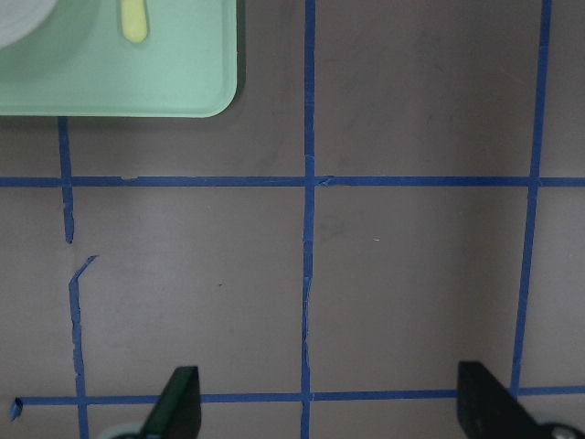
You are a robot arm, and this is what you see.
1. what is distance of the point at 289,104 to the camera
(in cm)
The point at 289,104 sits about 42.4 cm away.
2. Out of the point at 504,314 and the point at 150,423, which one is the farther away?
The point at 504,314 is farther.
3. How far back from the lens is the point at 124,227 (cm)?
Maybe 43.7 cm.
4. Need depth of the point at 558,323 from the camera. (in cm)
Roughly 48.1 cm.
